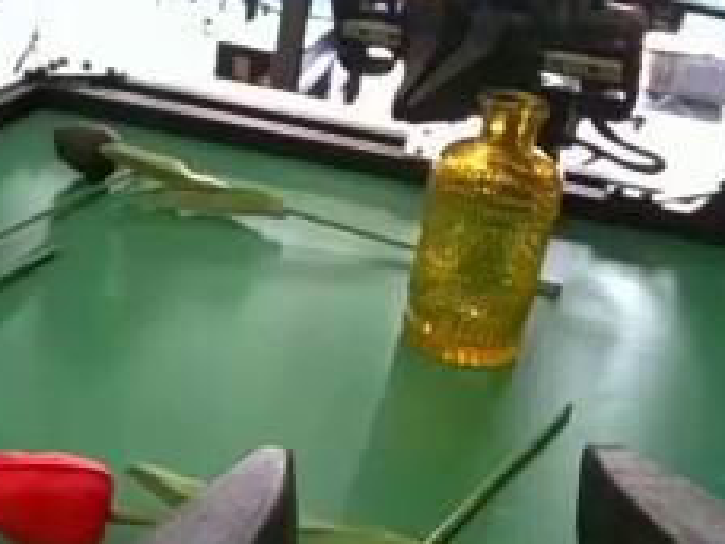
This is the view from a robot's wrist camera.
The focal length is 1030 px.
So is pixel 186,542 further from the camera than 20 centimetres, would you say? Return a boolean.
false
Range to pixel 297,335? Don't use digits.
fifty-one centimetres
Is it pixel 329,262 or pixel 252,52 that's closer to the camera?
pixel 329,262
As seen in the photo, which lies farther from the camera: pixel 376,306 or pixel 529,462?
pixel 376,306
